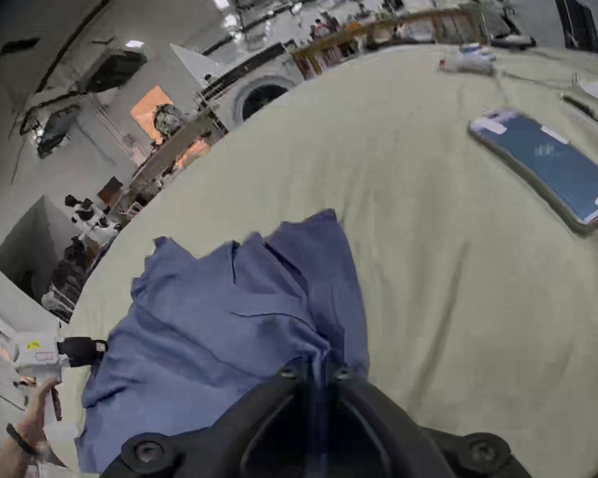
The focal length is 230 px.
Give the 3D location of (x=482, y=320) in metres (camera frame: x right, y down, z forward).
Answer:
(0.092, 0.039, 0.085)

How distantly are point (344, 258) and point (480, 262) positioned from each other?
84 mm

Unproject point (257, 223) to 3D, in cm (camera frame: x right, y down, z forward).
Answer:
(-4.7, -1.7, 25.4)

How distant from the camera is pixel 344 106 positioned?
1.221ft

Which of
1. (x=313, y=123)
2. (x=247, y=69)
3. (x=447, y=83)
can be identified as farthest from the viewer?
(x=247, y=69)

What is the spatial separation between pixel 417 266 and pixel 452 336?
0.157ft

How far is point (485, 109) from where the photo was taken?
0.175 meters

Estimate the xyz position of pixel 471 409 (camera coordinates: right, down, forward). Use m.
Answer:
(0.079, 0.077, 0.064)

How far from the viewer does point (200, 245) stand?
303 millimetres

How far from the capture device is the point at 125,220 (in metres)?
3.634

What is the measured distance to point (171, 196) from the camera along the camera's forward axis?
2.236ft

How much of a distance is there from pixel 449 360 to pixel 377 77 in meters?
0.565

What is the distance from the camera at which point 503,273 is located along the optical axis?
9.1cm

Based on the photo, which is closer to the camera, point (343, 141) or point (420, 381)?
point (420, 381)

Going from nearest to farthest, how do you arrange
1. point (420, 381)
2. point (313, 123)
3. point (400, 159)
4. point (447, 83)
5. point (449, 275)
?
point (420, 381), point (449, 275), point (400, 159), point (447, 83), point (313, 123)

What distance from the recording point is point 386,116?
0.867 ft

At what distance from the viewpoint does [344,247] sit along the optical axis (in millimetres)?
150

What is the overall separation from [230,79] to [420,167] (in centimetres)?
143.8

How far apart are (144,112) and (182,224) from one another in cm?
683.8

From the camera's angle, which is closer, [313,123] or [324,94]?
[313,123]

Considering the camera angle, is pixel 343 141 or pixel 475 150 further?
pixel 343 141

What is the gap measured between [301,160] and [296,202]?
0.091m

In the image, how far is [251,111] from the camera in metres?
1.339
